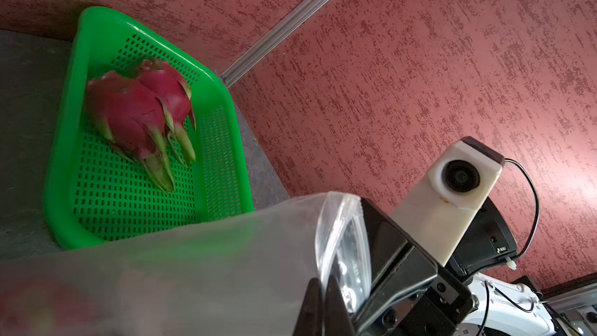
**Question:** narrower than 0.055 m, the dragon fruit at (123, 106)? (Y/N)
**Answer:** N

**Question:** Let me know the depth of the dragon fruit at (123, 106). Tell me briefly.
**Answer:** Around 0.334 m.

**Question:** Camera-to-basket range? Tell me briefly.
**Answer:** Maybe 0.330 m.

